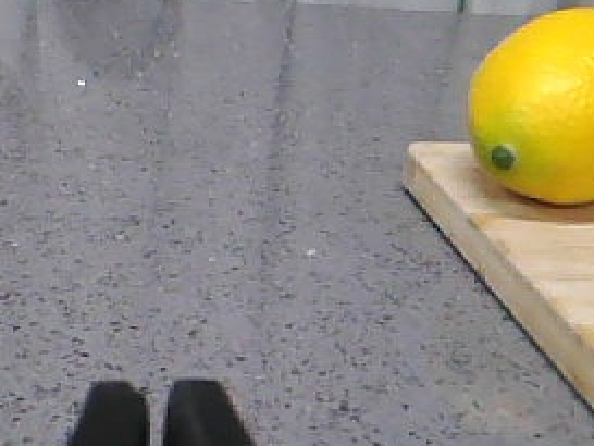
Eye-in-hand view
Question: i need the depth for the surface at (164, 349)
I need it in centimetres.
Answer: 31.7

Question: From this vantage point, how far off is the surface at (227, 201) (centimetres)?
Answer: 42.3

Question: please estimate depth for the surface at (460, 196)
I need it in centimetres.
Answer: 40.2

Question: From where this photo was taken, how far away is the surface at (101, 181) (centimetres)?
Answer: 42.5

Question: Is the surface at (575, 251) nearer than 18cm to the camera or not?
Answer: No

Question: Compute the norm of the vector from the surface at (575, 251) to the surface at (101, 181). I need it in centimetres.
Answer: 17.9

